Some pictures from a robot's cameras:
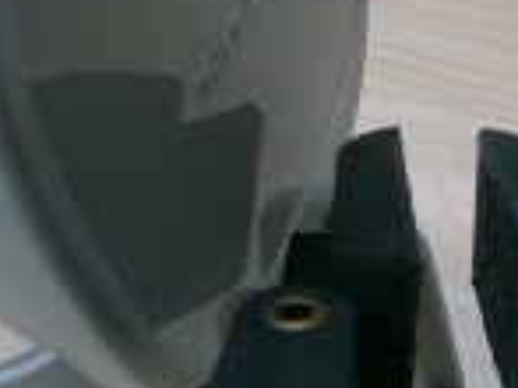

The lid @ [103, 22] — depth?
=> 2.5 inches
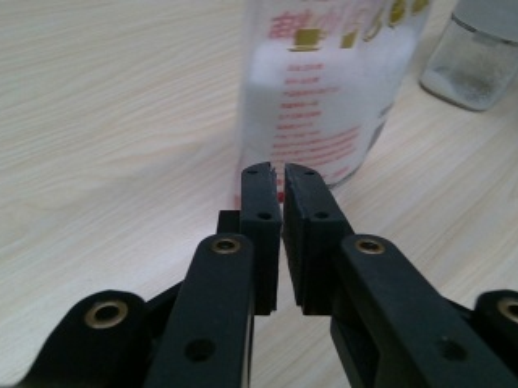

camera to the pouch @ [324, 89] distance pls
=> 5.8 inches
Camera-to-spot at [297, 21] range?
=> 4.9 inches
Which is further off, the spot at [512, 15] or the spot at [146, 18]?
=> the spot at [146, 18]
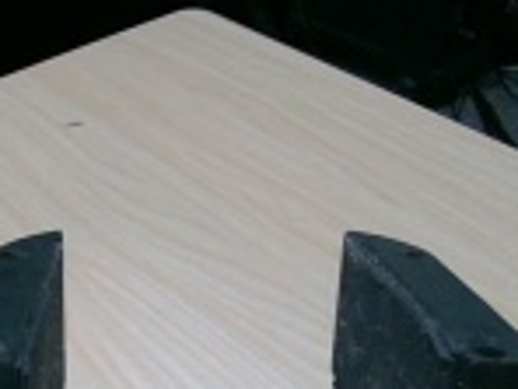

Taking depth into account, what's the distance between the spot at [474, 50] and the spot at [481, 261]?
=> 53.7 inches
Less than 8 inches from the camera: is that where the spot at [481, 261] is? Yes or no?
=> no
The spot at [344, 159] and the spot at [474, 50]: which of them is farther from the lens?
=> the spot at [474, 50]
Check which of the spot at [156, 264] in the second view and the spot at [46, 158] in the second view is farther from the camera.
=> the spot at [46, 158] in the second view
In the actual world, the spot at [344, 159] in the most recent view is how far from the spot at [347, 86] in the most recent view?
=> 4.2 inches
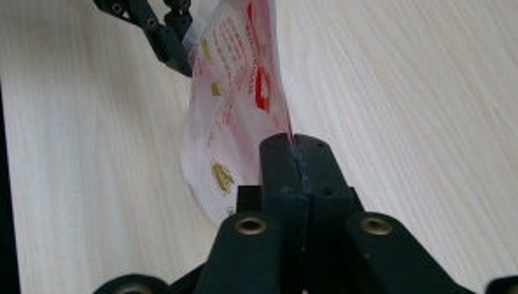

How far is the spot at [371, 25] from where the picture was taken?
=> 14.9 inches
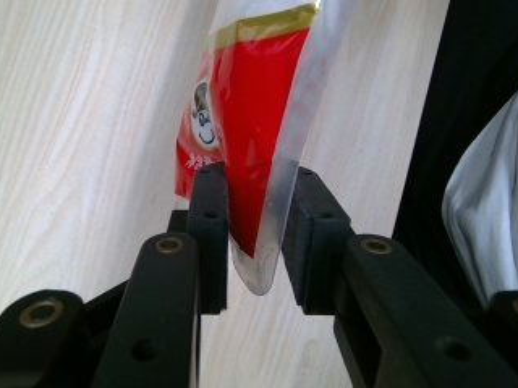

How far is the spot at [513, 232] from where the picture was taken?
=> 11.7 inches
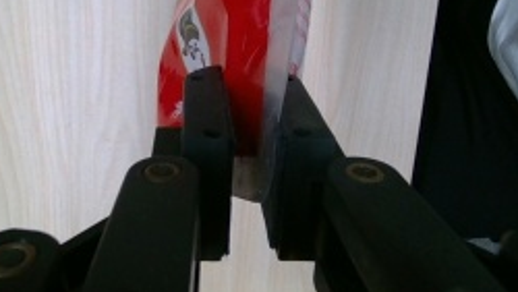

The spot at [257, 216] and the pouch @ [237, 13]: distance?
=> 11.9 inches
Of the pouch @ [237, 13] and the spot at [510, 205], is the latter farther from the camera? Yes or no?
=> yes
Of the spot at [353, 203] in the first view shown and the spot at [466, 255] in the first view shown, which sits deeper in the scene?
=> the spot at [466, 255] in the first view shown
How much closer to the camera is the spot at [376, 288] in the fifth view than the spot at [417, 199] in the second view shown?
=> 7.4 inches
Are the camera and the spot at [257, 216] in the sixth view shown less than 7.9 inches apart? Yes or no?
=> no
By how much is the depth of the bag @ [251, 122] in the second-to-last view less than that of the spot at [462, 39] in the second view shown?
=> 8.2 inches
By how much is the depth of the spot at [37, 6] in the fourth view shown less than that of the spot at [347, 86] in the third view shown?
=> 12.5 inches
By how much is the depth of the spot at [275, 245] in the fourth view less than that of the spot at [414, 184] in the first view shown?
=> 6.5 inches
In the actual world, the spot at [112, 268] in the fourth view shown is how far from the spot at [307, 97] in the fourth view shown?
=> 8.1 inches
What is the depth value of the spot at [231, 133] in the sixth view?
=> 3.4 inches
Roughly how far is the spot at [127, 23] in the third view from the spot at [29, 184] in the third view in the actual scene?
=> 42.9 inches
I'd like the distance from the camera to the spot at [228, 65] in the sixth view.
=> 4.4 inches
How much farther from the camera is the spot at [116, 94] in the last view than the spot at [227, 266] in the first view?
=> 10.7 inches
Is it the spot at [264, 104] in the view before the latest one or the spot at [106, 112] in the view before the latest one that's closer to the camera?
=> the spot at [264, 104] in the view before the latest one
